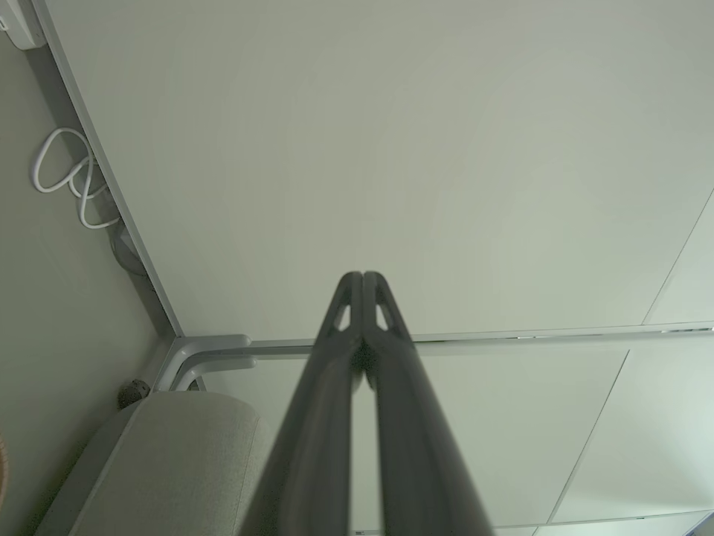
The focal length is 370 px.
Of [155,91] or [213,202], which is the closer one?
[155,91]

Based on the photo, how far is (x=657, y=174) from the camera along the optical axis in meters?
0.654

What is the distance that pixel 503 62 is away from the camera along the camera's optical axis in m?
0.560

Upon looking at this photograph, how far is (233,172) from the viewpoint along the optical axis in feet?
2.219

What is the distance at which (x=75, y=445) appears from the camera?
66.6cm

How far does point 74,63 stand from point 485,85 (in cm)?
66.4

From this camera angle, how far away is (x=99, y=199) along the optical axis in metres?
0.746

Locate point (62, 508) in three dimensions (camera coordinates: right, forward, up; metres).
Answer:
(-0.433, 0.537, -0.353)

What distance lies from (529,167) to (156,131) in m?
0.671

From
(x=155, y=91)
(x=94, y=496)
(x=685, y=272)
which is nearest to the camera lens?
(x=94, y=496)

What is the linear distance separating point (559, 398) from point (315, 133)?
967 mm

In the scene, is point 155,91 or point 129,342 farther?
point 129,342

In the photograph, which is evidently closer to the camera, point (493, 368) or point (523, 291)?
point (523, 291)

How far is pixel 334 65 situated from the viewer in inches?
22.48

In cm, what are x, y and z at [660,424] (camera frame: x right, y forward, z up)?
(94.4, 108.1, -49.0)

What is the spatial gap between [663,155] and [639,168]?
0.144 ft

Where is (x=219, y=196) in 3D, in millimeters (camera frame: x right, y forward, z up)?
(-263, 704, 138)

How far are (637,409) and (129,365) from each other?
1.372m

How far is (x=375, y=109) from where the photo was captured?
0.608m

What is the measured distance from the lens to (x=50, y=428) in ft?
2.012

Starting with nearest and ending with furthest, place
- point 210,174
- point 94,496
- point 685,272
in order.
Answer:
point 94,496 < point 210,174 < point 685,272

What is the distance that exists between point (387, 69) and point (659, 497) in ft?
6.117

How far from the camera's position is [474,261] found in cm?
78.4
